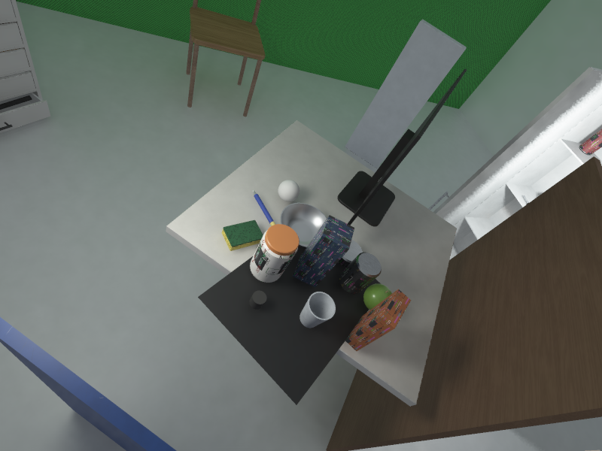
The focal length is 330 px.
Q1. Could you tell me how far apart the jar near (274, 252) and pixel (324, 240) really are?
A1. Roughly 4.6 in.

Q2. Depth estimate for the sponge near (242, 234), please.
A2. Roughly 34.0 in.

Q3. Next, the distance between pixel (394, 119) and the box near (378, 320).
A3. Roughly 74.5 in.

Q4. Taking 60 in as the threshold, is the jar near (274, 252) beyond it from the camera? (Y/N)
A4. N.

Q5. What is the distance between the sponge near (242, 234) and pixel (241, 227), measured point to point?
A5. Roughly 0.9 in.

